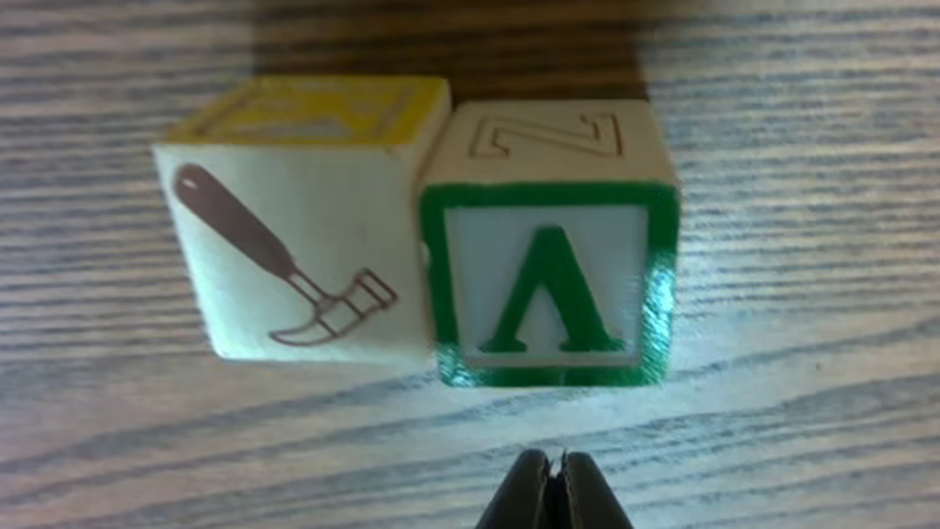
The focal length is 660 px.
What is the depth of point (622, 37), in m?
0.10
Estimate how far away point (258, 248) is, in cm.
7.8
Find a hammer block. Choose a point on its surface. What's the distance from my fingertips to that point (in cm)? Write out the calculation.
Where the fingertips would meet: pixel (550, 488), depth ≈ 9.5 cm
Hammer block: pixel (288, 167), depth ≈ 7.3 cm
Forward = object depth - fingertip depth = 7.3 - 9.5 = -2.2 cm
Right of the fingertips ≈ -2.9 cm
Down from the fingertips ≈ -4.4 cm
Distance = sqrt(forward^2 + right^2 + down^2) = sqrt((-2.2)^2 + (-2.9)^2 + (-4.4)^2) = 5.7 cm
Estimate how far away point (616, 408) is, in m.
0.13
